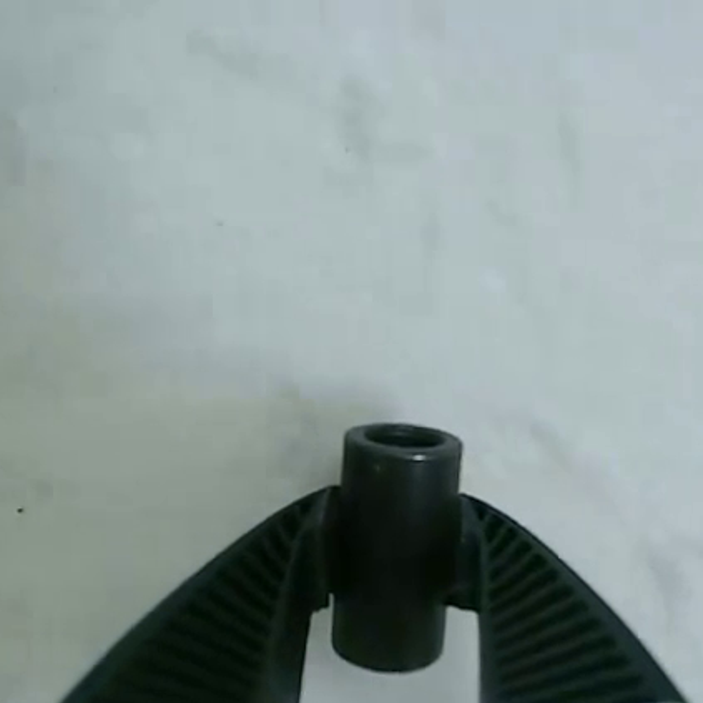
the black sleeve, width 19 mm.
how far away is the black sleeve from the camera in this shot 118 mm.
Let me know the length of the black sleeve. 41 mm.
